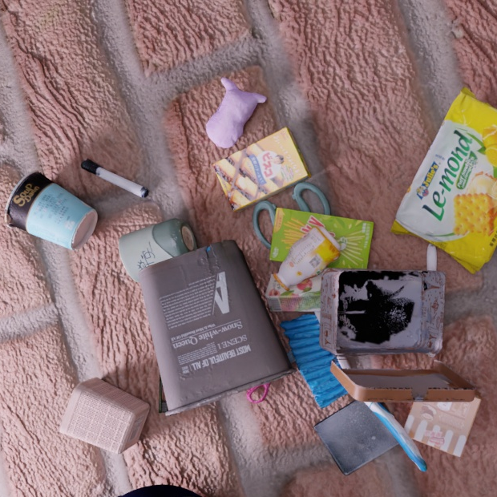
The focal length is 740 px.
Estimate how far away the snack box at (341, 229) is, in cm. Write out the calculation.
Edge pixels: (271, 234), (370, 250)
Actual span ≈ 15.8 cm
Span in the image = √((370 − 271)² + (250 − 234)²) = 100 px
Distance from the camera = focal length × actual span ÷ span in the image = 740 × 15.8 ÷ 100 = 116.9 cm
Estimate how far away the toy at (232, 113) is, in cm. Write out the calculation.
Edge pixels: (243, 90), (216, 146)
Actual span ≈ 10.2 cm
Span in the image = √((243 − 216)² + (146 − 90)²) = 62 px
Distance from the camera = focal length × actual span ÷ span in the image = 740 × 10.2 ÷ 62 = 121.7 cm
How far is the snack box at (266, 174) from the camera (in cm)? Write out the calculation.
Edge pixels: (222, 189), (298, 151)
Actual span ≈ 13.9 cm
Span in the image = √((298 − 222)² + (189 − 151)²) = 85 px
Distance from the camera = focal length × actual span ÷ span in the image = 740 × 13.9 ÷ 85 = 121.0 cm
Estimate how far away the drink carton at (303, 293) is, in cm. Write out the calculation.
Edge pixels: (264, 294), (337, 288)
Actual span ≈ 11.7 cm
Span in the image = √((337 − 264)² + (294 − 288)²) = 73 px
Distance from the camera = focal length × actual span ÷ span in the image = 740 × 11.7 ÷ 73 = 118.6 cm
